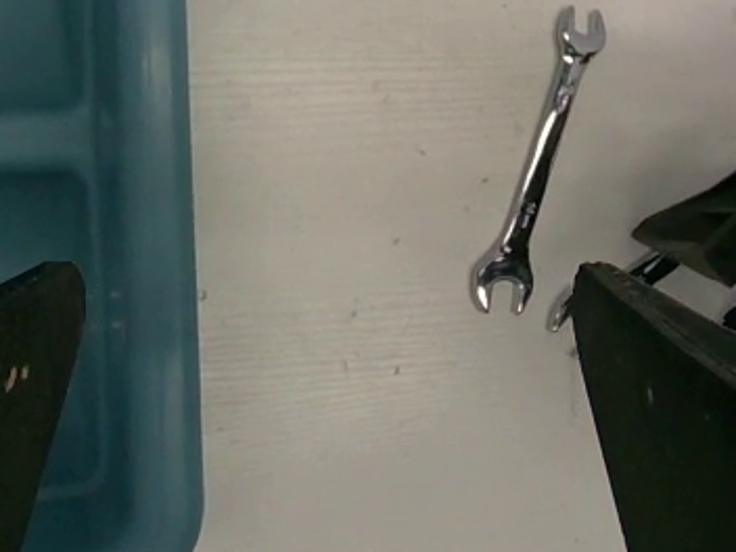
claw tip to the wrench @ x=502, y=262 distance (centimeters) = 22.8
